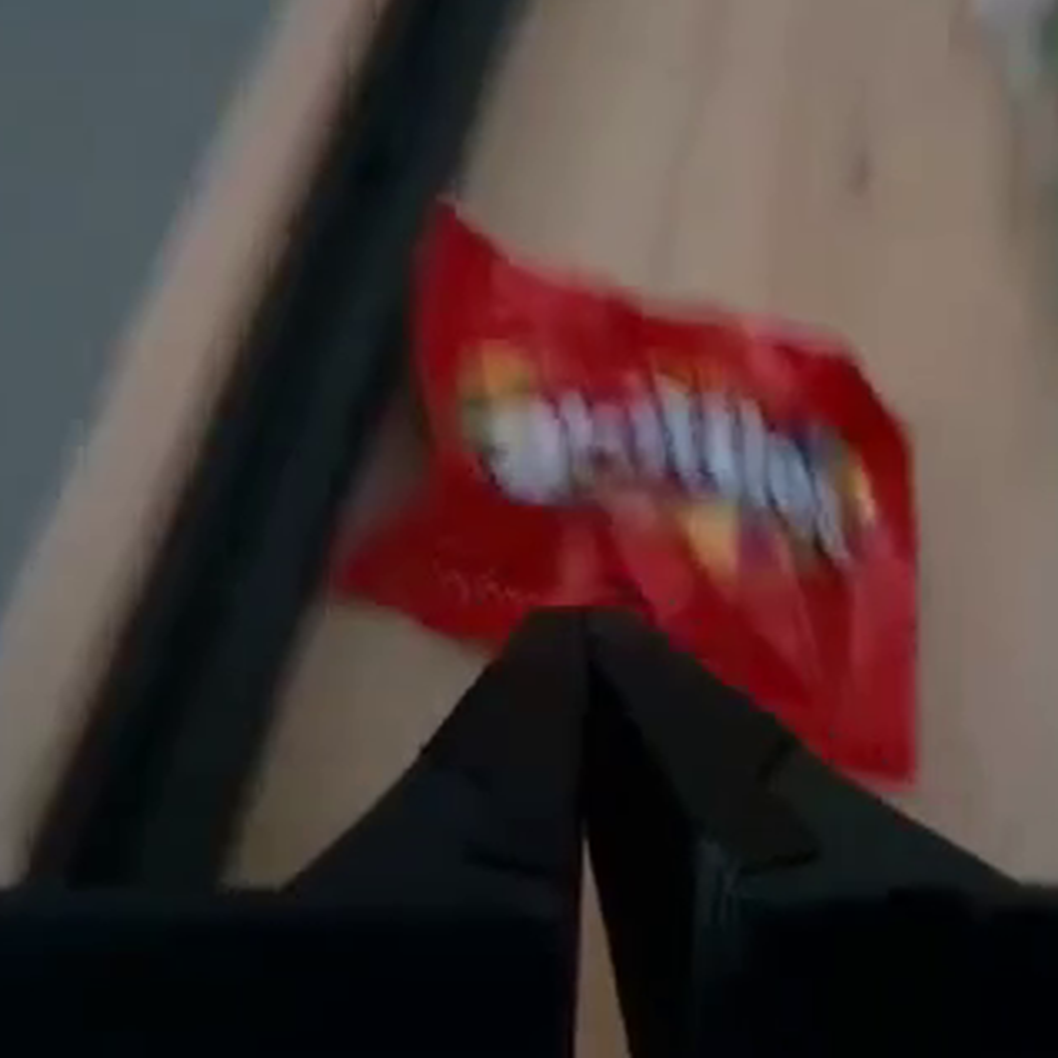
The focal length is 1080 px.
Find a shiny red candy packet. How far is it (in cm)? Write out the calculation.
Location: (673, 494)
Edge pixels: (421, 413), (913, 579)
Apparent size = sqrt((913 - 421)^2 + (579 - 413)^2) = 519 px
Real size: about 6.8 cm
Distance from the camera = focal length * real size / apparent size = 1080 * 6.8 / 519 = 14.2 cm
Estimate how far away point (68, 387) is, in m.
1.025
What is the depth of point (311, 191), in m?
0.154
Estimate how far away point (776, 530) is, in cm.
14.0
